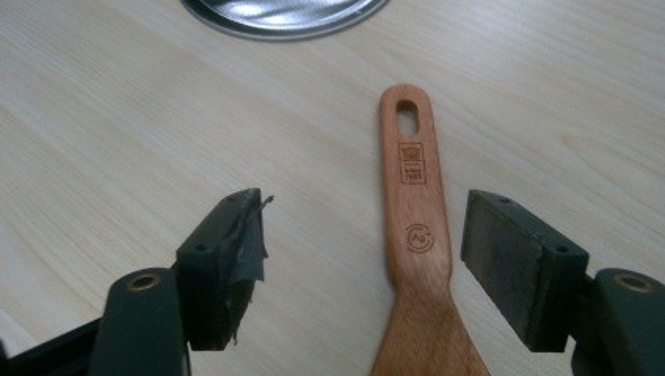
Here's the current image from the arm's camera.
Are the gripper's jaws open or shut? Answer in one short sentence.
The gripper's jaws are open.
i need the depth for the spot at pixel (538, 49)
approx. 18.3 centimetres
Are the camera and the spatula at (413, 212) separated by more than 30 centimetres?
no
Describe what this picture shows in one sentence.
A wooden spatula lies on a pale wood-grain surface between the two dark jaws of a gripper, with part of a round, shiny metal object at the top edge.
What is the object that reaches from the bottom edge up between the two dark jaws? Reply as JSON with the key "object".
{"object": "wooden spatula"}
